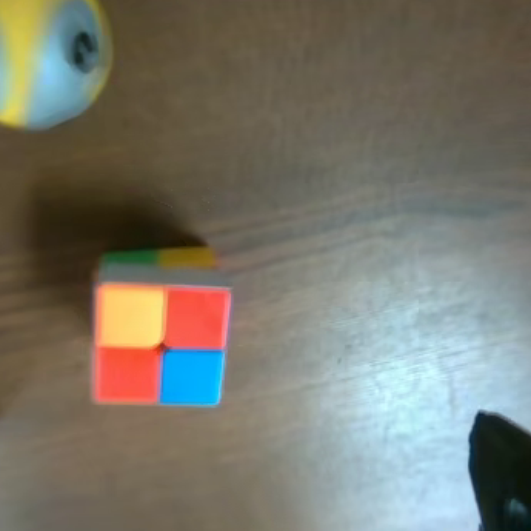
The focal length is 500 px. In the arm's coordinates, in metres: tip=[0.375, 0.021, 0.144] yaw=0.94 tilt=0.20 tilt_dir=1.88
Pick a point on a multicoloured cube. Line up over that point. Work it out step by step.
Multicoloured cube: at (162, 287)
Where the gripper would land: (187, 287)
Offset right in the image ≈ -0.009 m
Offset up in the image ≈ 0.001 m
Image right, in the arm's axes = (cos(yaw), sin(yaw)) = (cos(0.94), sin(0.94)) = (0.590, 0.808)
Image up, in the arm's axes = (-sin(yaw), cos(yaw)) = (-0.808, 0.590)
Move = offset right · image right + offset up · image up = -0.009 · (0.590, 0.808) + 0.001 · (-0.808, 0.590) = (-0.006, -0.007) m
Target = tip + move = (0.375, 0.021) + (-0.006, -0.007) = (0.369, 0.014) m
Length of the move = √((-0.006)² + (-0.007)²) = 0.009 m
Already lined up (within 0.02 m)? 0.009 < 0.02, so yes
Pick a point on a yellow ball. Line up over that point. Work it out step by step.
Yellow ball: at (14, 40)
Where the gripper would land: (187, 287)
Offset right in the image ≈ -0.052 m
Offset up in the image ≈ 0.083 m
Image right, in the arm's axes = (cos(yaw), sin(yaw)) = (cos(0.94), sin(0.94)) = (0.590, 0.808)
Image up, in the arm's axes = (-sin(yaw), cos(yaw)) = (-0.808, 0.590)
Move = offset right · image right + offset up · image up = -0.052 · (0.590, 0.808) + 0.083 · (-0.808, 0.590) = (-0.098, 0.007) m
Target = tip + move = (0.375, 0.021) + (-0.098, 0.007) = (0.277, 0.028) m
Length of the move = √((-0.098)² + 0.007²) = 0.098 m
Already lined up (within 0.02 m)? 0.098 ≥ 0.02, so no
